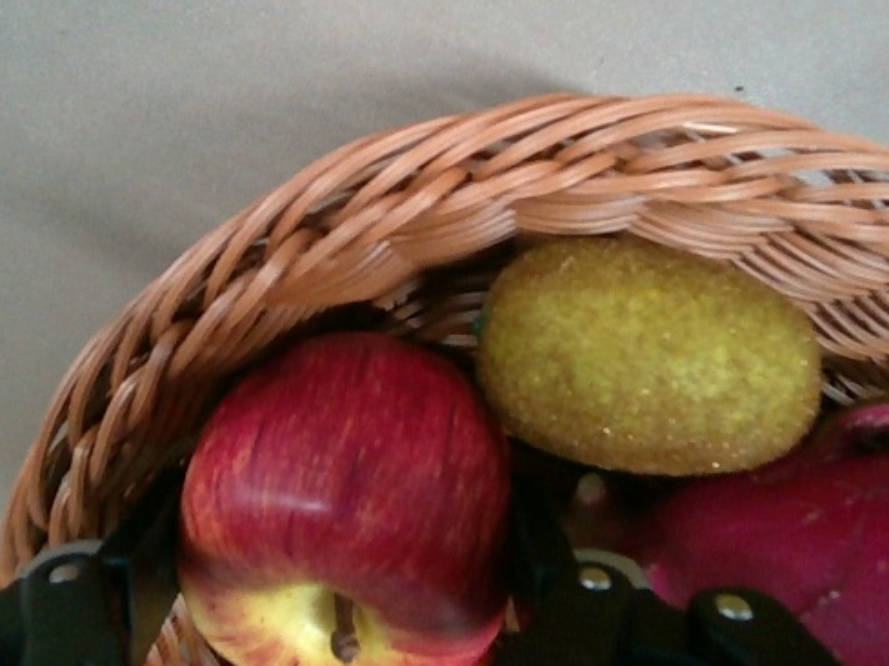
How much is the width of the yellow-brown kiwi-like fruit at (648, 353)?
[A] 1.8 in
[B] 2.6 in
A
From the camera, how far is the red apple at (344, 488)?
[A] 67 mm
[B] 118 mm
B
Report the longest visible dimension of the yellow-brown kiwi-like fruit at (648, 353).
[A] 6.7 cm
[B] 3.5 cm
A
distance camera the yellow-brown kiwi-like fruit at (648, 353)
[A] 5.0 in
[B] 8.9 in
A
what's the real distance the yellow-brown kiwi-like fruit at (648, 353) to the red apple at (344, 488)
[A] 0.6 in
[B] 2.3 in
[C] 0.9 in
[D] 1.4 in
B
